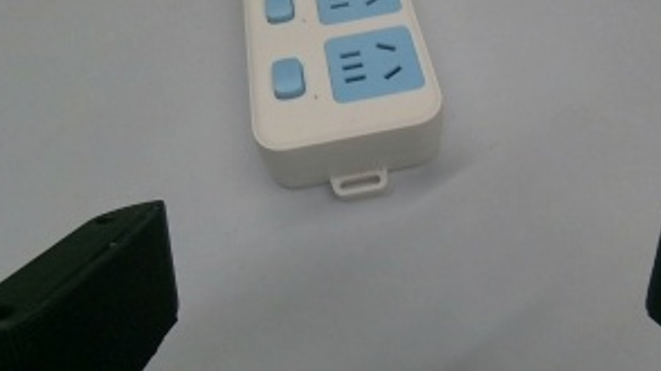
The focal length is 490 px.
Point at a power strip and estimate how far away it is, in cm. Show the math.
Position in the image: (345, 82)
Endpoints: (250, 72), (430, 61)
Size in the image = sqrt((430 - 250)^2 + (72 - 61)^2) = 180 px
Actual size ≈ 7.0 cm
Depth = focal length * actual size / size in the image = 490 * 7.0 / 180 = 19.1 cm
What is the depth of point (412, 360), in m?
0.162
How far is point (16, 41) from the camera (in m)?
0.255
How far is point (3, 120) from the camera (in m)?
0.229
